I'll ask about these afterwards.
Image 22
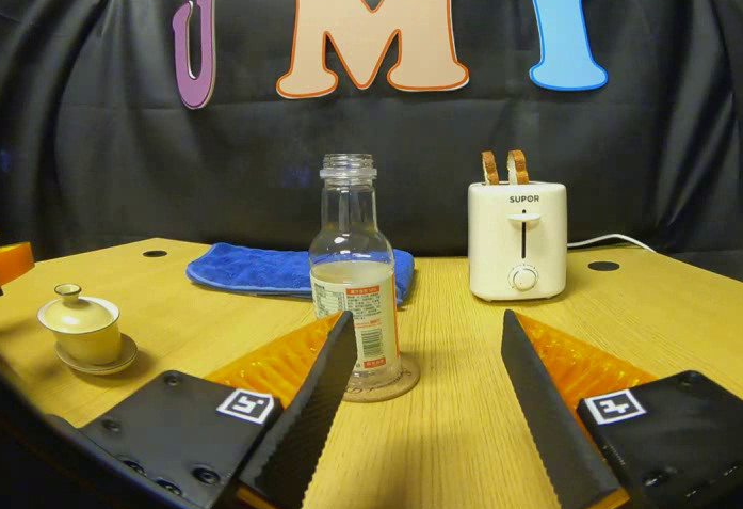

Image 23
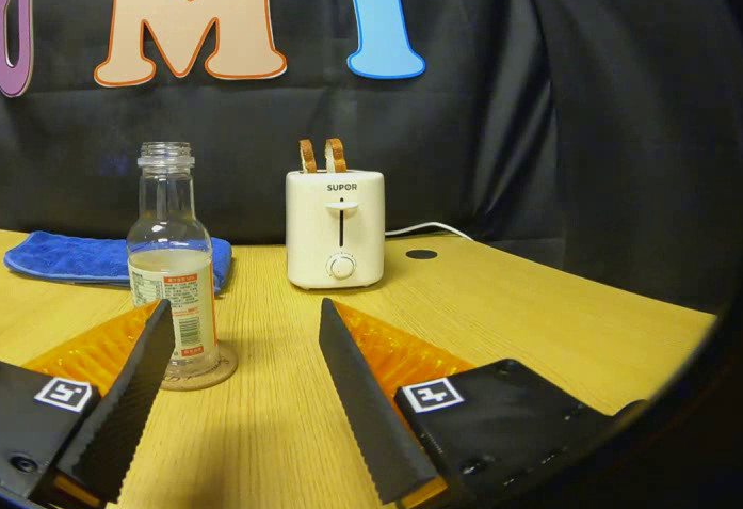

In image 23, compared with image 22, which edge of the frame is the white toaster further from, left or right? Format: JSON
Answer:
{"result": "right"}
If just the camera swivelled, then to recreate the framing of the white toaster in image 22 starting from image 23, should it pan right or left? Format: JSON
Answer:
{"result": "left"}
